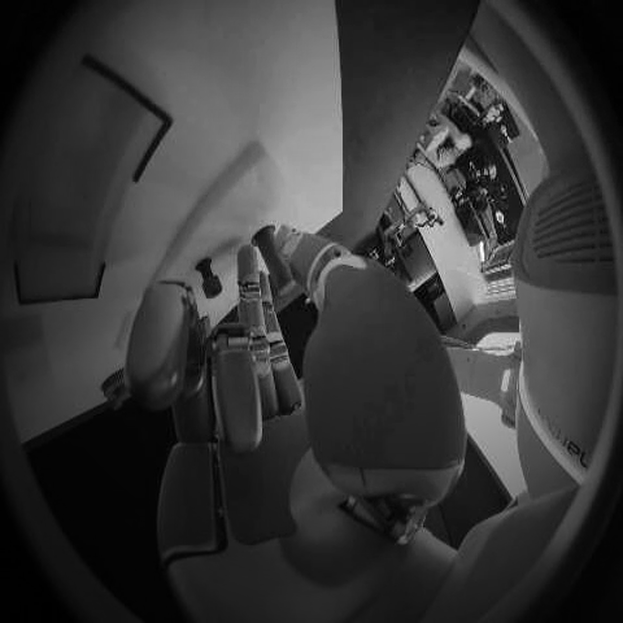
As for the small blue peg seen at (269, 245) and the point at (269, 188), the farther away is the small blue peg seen at (269, 245).
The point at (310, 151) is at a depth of 95 millimeters.
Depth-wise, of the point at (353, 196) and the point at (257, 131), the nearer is the point at (257, 131).
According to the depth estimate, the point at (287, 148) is 83 millimeters from the camera.
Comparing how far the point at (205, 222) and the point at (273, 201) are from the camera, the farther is the point at (273, 201).
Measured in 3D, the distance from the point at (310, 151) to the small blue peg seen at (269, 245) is 62 millimeters.
